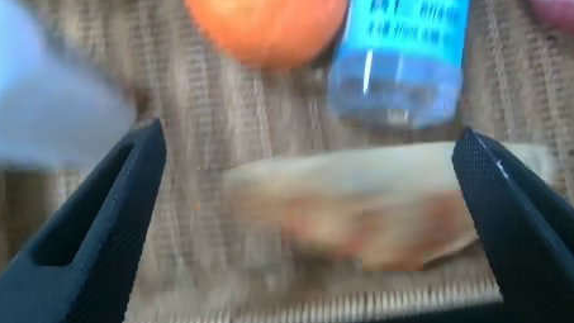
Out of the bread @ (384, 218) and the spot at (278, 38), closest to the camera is the spot at (278, 38).
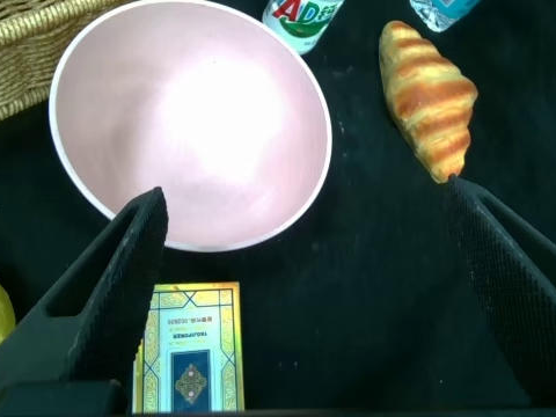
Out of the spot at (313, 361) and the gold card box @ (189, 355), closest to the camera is the gold card box @ (189, 355).
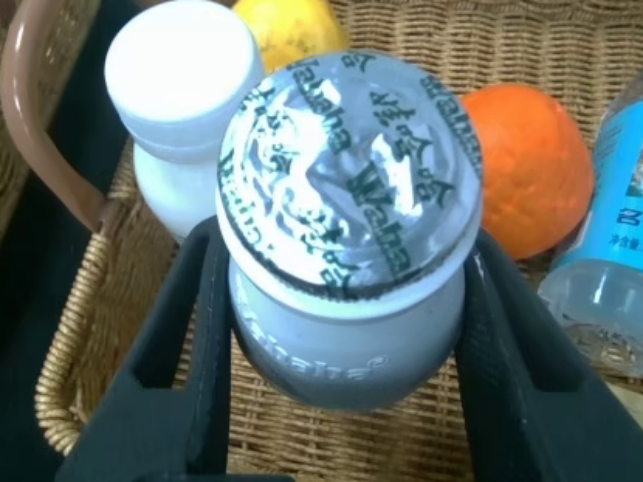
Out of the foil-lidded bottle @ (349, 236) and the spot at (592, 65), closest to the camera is the foil-lidded bottle @ (349, 236).
